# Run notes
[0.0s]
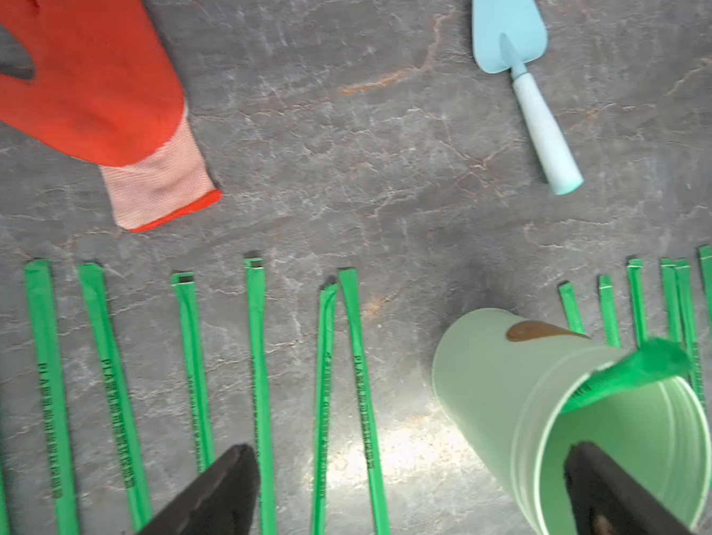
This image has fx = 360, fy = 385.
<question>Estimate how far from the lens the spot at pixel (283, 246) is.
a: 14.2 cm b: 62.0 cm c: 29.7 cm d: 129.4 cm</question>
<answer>c</answer>
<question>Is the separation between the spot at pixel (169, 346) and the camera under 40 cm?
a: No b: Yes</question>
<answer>b</answer>
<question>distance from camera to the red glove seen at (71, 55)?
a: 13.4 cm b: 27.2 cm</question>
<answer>b</answer>
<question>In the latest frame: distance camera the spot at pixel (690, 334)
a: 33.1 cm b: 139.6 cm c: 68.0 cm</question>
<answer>a</answer>
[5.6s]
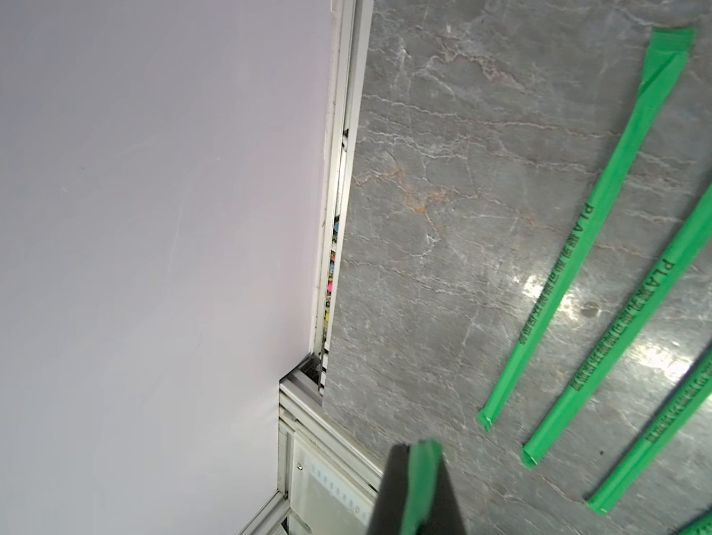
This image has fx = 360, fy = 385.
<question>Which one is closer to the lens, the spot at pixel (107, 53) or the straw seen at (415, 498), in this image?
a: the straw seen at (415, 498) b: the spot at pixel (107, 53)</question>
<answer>a</answer>
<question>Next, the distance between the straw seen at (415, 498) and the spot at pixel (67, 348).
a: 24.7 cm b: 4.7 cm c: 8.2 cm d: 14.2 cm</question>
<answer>a</answer>
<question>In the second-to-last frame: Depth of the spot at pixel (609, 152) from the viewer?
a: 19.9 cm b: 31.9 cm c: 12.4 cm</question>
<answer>b</answer>
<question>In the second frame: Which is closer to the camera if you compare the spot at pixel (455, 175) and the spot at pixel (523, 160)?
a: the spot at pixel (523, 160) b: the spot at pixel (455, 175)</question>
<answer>a</answer>
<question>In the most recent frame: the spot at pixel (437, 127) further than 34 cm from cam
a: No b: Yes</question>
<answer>a</answer>
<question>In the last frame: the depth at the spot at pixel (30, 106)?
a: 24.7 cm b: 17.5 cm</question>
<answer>b</answer>
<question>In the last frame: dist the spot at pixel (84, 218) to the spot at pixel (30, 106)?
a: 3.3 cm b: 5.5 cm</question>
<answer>b</answer>
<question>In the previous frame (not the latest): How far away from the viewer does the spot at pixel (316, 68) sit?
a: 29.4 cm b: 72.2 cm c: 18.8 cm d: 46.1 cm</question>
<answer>a</answer>
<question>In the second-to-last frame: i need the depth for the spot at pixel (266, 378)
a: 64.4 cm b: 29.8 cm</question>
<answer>b</answer>
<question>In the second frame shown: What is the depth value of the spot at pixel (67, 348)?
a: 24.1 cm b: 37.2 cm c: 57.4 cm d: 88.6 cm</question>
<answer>a</answer>
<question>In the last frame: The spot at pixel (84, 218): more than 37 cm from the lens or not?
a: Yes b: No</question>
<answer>b</answer>
